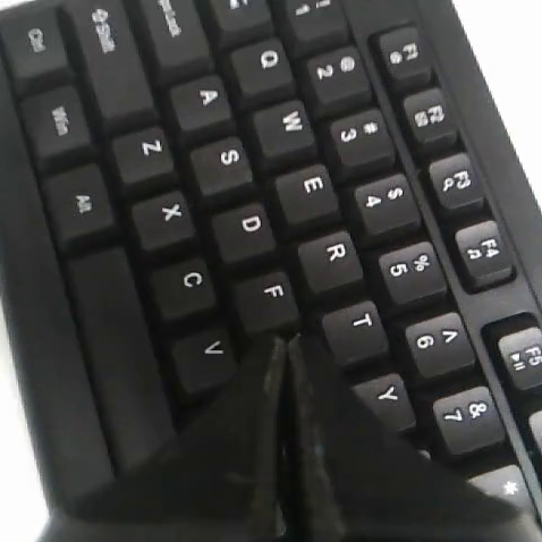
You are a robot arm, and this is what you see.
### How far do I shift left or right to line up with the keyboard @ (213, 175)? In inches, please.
left: 0.7 in

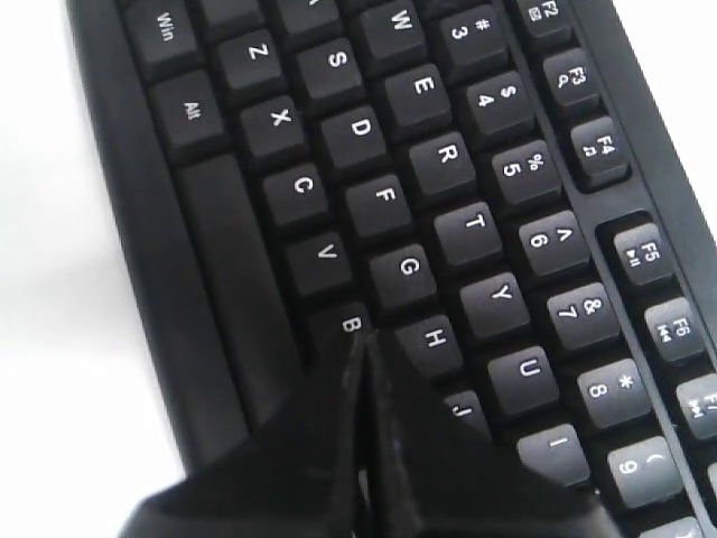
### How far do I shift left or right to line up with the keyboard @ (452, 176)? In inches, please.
right: 0.9 in

